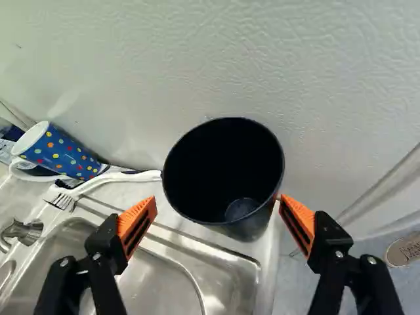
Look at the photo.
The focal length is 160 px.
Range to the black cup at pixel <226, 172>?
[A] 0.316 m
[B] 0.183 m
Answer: [B]
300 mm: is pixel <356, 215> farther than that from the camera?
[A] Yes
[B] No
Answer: [B]
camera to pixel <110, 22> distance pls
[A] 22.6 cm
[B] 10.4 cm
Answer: [B]
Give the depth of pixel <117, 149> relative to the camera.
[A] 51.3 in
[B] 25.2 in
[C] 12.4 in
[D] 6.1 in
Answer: [C]
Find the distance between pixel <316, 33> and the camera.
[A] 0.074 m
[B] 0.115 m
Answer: [A]
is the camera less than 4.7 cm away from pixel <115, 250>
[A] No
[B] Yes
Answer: [A]
